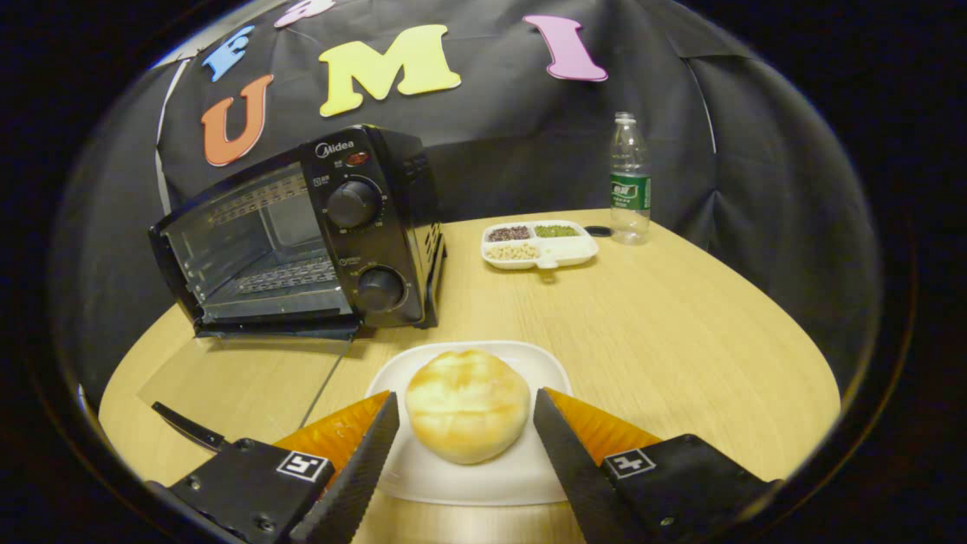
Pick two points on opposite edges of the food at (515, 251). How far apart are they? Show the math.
Real span ≈ 7.4 cm
Endpoints: (486, 251), (537, 251)
Apparent span = 537 - 486 = 51 px
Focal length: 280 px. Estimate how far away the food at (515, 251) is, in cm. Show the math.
Depth = focal length * real span / apparent span = 280 * 7.4 / 51 = 40.6 cm
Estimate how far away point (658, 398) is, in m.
0.151
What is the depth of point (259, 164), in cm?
16.4
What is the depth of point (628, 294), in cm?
27.0
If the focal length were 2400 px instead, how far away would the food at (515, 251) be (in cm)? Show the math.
Depth = focal length * real span / apparent span = 2400 * 7.4 / 51 = 348.2 cm
